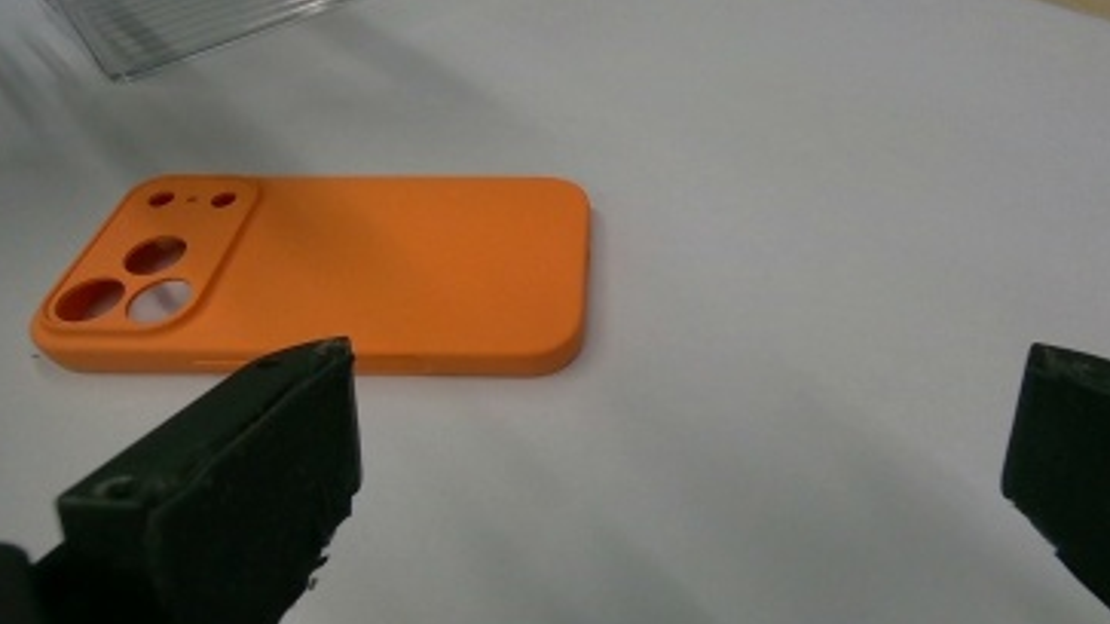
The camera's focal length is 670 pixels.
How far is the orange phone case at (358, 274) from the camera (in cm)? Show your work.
Physical size ≈ 15.1 cm
Edge pixels: (66, 272), (586, 277)
Size in the image = sqrt((586 - 66)^2 + (277 - 272)^2) = 520 px
Distance = focal length * physical size / size in the image = 670 * 15.1 / 520 = 19.5 cm
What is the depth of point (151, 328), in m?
0.18
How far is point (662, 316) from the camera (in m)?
0.20
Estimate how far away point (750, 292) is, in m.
0.21
